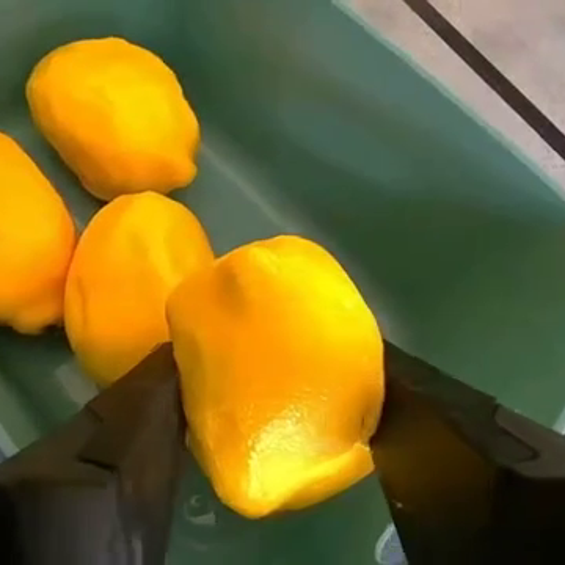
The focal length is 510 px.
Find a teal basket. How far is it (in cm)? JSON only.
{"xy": [350, 159], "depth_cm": 17.1}
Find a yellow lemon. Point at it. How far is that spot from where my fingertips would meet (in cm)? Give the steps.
Where the fingertips would meet: at (263, 368), depth ≈ 10.9 cm
Yellow lemon: at (113, 116), depth ≈ 16.0 cm
Forward = object depth − fingertip depth = 16.0 − 10.9 = 5.1 cm
Right of the fingertips ≈ -4.2 cm
Down from the fingertips ≈ -7.1 cm
Distance = √(forward² + right² + down²) = √(5.1² + (-4.2)² + (-7.1)²) = 9.7 cm
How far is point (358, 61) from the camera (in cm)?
15.0
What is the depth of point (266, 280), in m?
0.083
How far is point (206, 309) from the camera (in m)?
0.087
